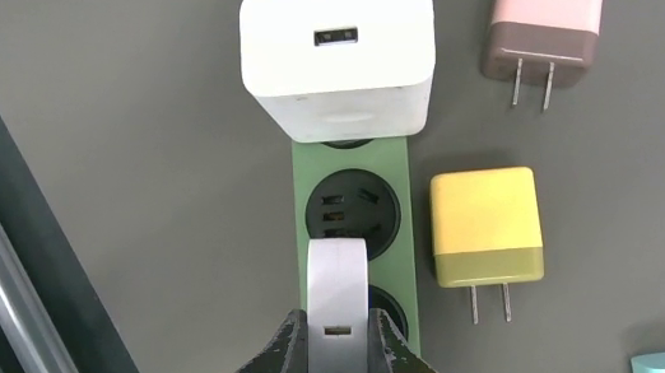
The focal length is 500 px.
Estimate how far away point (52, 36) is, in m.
0.24
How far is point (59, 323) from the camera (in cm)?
25.6
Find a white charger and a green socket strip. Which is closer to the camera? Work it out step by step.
White charger: at (338, 55), depth ≈ 13.8 cm
Green socket strip: at (384, 157), depth ≈ 18.3 cm
Compare the depths: 13.8 < 18.3
Closer to the camera: white charger
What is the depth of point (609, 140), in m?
0.21
